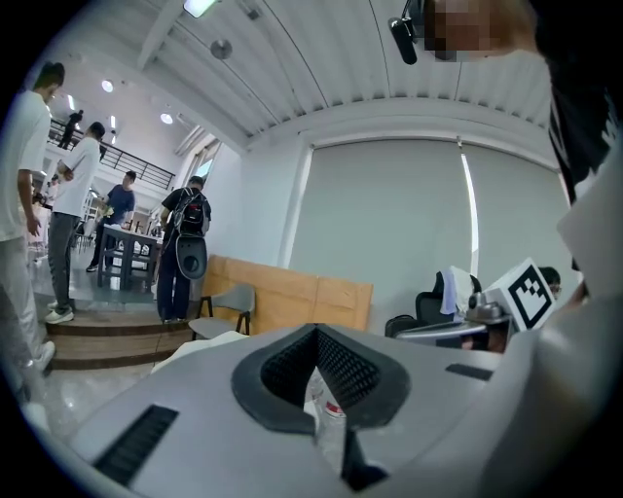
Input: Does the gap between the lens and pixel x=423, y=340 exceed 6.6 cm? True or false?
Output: true
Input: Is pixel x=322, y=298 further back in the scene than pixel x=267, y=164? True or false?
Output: false
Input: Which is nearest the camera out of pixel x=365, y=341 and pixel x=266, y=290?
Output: pixel x=365, y=341
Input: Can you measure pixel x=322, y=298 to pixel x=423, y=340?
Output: 100.6 cm
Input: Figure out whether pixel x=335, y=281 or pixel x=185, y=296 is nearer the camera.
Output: pixel x=335, y=281
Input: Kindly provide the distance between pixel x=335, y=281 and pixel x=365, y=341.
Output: 101.8 cm
